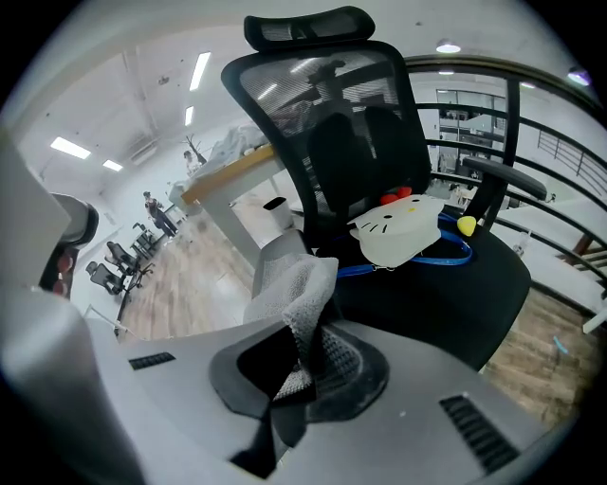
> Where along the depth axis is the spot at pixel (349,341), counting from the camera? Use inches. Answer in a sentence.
I'd estimate 2.6 in.
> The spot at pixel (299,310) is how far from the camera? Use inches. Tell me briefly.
Approximately 3.4 in.
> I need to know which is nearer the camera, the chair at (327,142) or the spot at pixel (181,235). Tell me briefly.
Closer: the chair at (327,142)
